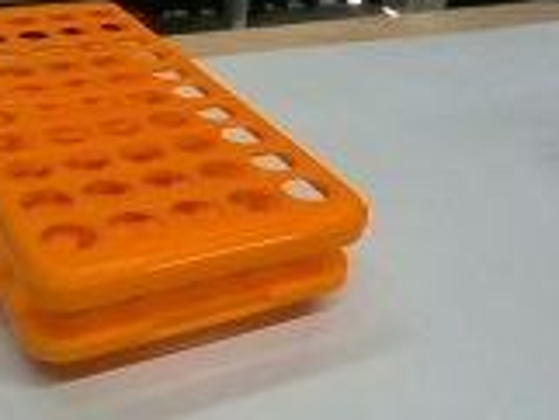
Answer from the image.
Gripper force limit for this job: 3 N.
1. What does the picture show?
An orange rack with rows of round holes sits on a white surface.
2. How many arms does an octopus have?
Eight arms
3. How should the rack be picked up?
Grip it by its opposite sides.
4. i need the depth for the empty orange tube rack at pixel [123, 171]
Give it in cm.
26.9 centimeters
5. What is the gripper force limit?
3 N
6. Camera-wise, point [449, 345] or point [154, 307], which is closer?
Point [154, 307]
7. Guess how far point [67, 303] is from the lens. Give it in cm.
21.7 centimeters
8. Tell me the distance between point [505, 272] and point [449, 345]. Give it in cm.
6.0 centimeters
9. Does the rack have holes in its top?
Yes, its top has rows of holes.
